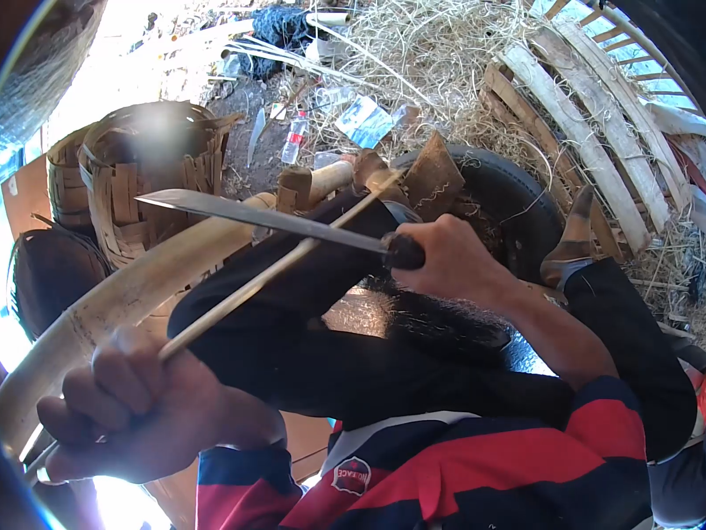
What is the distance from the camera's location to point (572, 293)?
401 mm

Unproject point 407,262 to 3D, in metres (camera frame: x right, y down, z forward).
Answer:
(0.054, -0.002, 0.266)

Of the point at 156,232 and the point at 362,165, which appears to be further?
the point at 362,165

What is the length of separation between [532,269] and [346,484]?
22.46 inches

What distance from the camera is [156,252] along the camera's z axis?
0.33m

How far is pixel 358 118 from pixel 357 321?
683 mm

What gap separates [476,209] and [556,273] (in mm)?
235

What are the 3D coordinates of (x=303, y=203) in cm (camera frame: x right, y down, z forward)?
(-9.6, -11.8, 51.1)

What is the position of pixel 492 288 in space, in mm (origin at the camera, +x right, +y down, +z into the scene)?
(140, 25, 247)

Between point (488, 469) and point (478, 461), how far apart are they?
14mm

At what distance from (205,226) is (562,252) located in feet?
2.24

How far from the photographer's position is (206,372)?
14.1cm

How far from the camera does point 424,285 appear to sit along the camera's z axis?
270mm

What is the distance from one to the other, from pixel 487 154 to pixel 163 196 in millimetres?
583

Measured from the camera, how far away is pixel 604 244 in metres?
0.48

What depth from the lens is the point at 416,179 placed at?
1.711ft

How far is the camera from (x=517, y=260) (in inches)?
22.50

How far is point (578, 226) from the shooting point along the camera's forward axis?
0.39m

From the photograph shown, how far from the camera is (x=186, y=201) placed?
21.7 centimetres

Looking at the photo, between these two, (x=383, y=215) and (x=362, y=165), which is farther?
(x=362, y=165)
